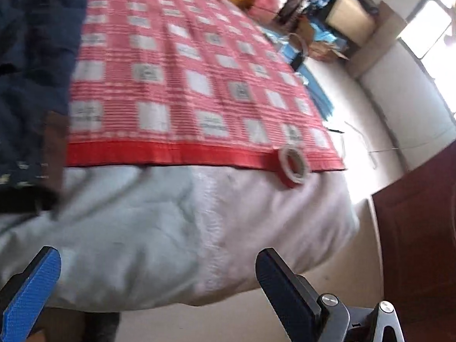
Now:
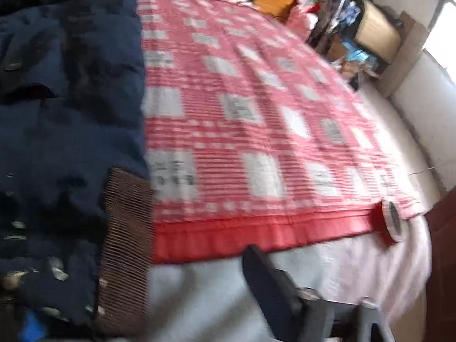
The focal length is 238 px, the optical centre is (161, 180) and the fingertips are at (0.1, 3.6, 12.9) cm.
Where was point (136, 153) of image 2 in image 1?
[62, 102]
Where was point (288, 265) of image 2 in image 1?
[161, 175]
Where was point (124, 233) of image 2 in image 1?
[51, 142]
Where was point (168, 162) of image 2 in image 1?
[85, 108]
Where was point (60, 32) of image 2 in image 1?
[24, 24]
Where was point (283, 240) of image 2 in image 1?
[161, 158]
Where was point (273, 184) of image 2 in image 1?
[160, 123]
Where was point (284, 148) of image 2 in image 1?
[178, 100]
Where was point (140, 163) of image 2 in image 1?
[64, 108]
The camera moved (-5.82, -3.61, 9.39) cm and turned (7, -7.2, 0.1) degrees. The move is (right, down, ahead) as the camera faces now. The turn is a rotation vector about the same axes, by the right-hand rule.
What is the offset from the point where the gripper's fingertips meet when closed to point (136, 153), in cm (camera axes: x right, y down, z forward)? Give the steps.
Match in image 1: (62, 102)
Lens distortion: too large to triangulate
Depth ≈ 15.7 cm
Right of the camera = (x − centre x) × depth ÷ focal length = (136 − 161) × 15.7 ÷ 238 = -1.6 cm
Down from the camera = (y − centre y) × depth ÷ focal length = (153 − 180) × 15.7 ÷ 238 = -1.8 cm
Offset = (right, down, depth) − fingertips = (-1.6, -1.8, 15.7) − (0.1, 3.6, 12.9) = (-1.7, -5.4, 2.8) cm
Would the fingertips close on that exact spot? no
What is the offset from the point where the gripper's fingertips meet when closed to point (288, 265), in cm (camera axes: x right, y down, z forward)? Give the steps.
Match in image 1: (161, 175)
Lens distortion: too large to triangulate
Depth ≈ 14.4 cm
Right of the camera ≈ 9.0 cm
Down from the camera ≈ 6.0 cm
Offset = (right, down, depth) − fingertips = (9.0, 6.0, 14.4) − (0.1, 3.6, 12.9) = (8.9, 2.4, 1.5) cm
Would the fingertips close on that exact spot? no
